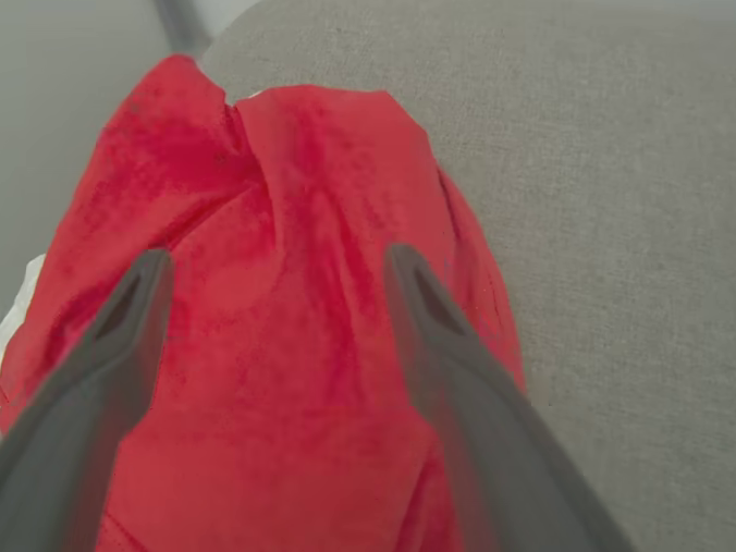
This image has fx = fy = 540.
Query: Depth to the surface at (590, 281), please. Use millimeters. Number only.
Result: 241
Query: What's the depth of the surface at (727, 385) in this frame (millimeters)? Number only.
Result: 221
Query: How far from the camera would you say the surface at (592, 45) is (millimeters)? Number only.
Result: 313
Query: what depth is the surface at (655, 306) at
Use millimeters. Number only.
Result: 236
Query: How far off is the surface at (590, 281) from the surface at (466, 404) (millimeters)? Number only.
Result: 187
